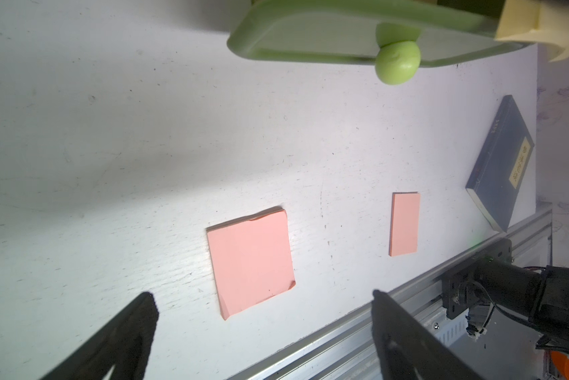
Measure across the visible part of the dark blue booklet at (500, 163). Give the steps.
Actual size ≈ 19.6 cm
Opposite edges: (484, 215), (518, 108)
Size in pixels = √((518 - 484)² + (215 - 108)²) = 112 px
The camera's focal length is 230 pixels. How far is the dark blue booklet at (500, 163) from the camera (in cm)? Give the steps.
Depth = focal length · actual size / size in pixels = 230 · 19.6 / 112 = 40.2 cm
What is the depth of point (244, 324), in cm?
21.7
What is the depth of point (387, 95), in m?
0.278
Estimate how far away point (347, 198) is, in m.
0.261
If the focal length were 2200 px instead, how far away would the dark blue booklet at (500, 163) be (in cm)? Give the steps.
Depth = focal length · actual size / size in pixels = 2200 · 19.6 / 112 = 385.0 cm
